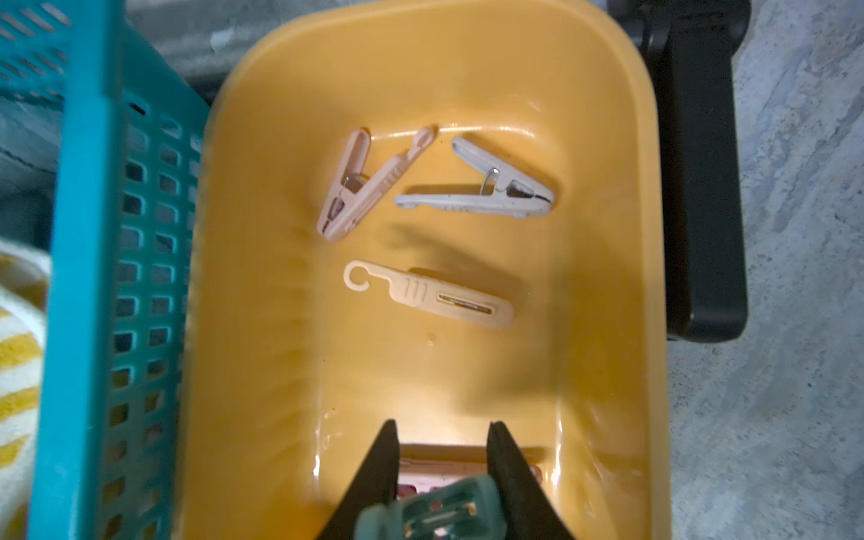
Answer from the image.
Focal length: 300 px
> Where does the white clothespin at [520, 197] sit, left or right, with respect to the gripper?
right
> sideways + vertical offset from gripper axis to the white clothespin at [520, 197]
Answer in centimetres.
right 3.9; up 4.9
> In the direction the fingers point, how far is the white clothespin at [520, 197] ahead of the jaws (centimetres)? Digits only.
8.9
